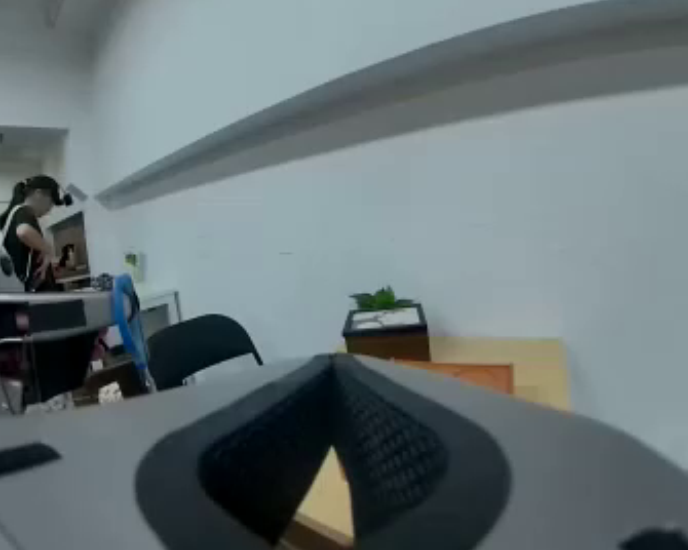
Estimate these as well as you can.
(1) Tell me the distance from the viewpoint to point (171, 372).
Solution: ~1028 millimeters
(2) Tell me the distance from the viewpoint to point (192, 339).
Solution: ~1124 millimeters
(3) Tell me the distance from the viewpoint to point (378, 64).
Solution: ~666 millimeters
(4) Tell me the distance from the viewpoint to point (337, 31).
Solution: ~689 millimeters
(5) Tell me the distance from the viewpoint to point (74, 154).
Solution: ~2267 millimeters
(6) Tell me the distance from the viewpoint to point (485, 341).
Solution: ~826 millimeters
